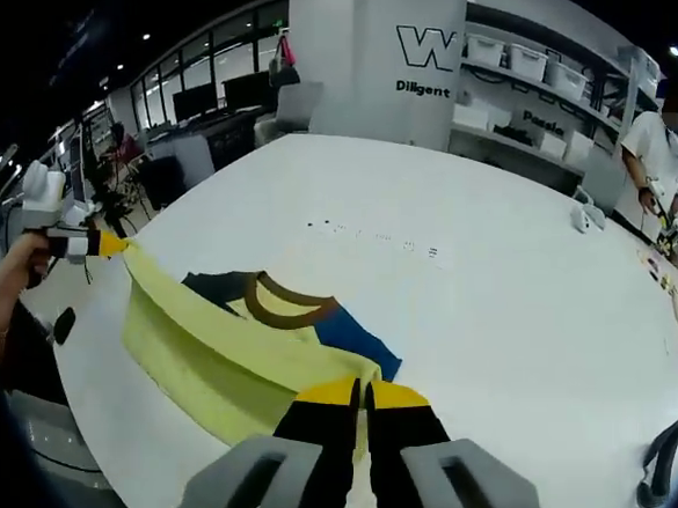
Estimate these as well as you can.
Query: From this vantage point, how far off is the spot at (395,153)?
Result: About 76.6 cm
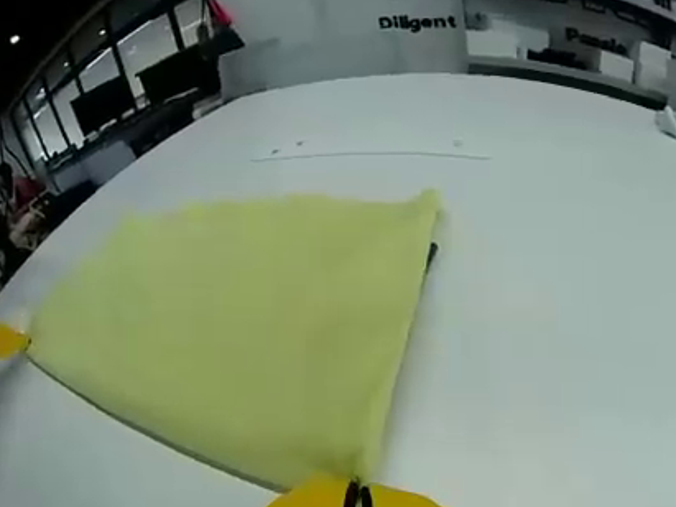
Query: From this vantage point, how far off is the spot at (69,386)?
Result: About 18.8 cm
